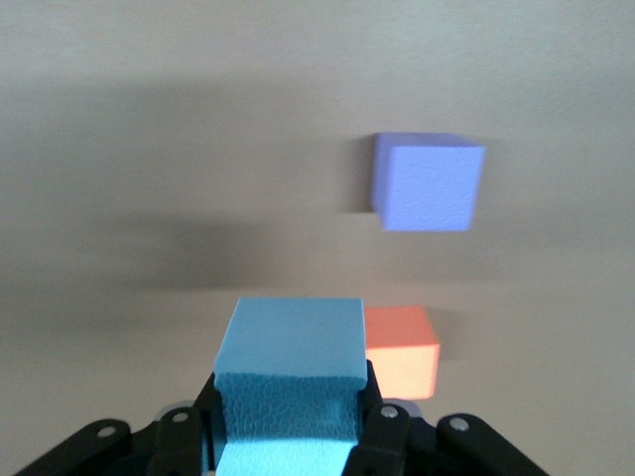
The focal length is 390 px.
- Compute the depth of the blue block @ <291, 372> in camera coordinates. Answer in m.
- 0.142 metres
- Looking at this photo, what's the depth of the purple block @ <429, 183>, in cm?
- 26.0 centimetres
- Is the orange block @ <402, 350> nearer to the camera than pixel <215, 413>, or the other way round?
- pixel <215, 413>
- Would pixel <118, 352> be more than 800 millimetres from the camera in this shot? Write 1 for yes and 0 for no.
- 0
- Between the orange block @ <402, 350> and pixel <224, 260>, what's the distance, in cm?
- 17.3 centimetres
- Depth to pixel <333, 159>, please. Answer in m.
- 0.310 metres
